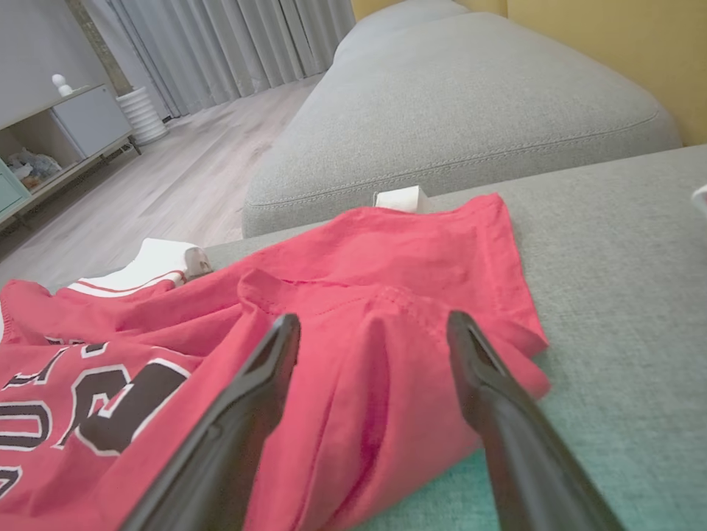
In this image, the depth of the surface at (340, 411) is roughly 10.5 centimeters.
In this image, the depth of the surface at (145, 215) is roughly 164.7 centimeters.
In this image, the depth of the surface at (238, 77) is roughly 335.2 centimeters.
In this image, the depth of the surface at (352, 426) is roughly 10.4 centimeters.
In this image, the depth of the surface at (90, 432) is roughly 13.2 centimeters.
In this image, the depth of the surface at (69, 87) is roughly 245.6 centimeters.
